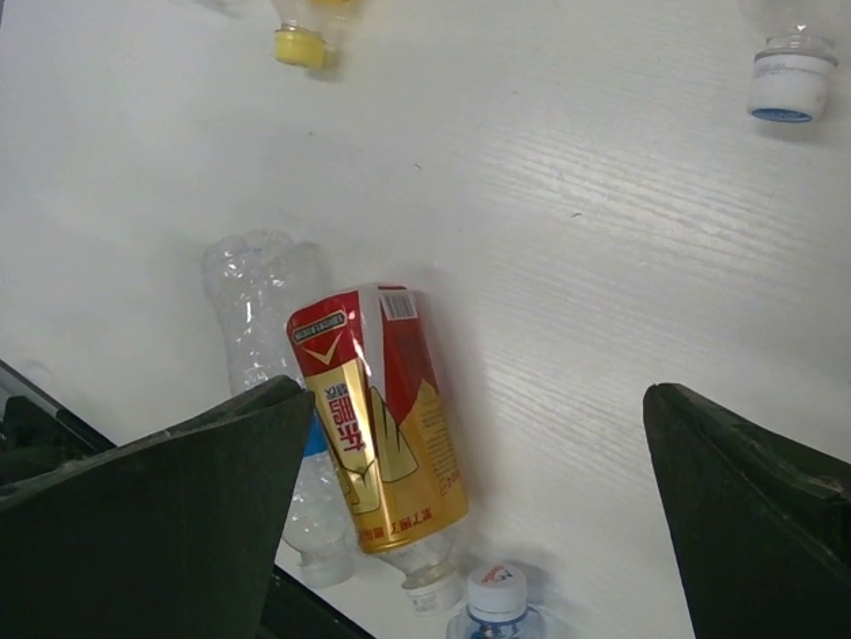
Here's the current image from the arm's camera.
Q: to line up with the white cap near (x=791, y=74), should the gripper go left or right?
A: right
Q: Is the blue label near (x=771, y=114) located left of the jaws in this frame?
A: no
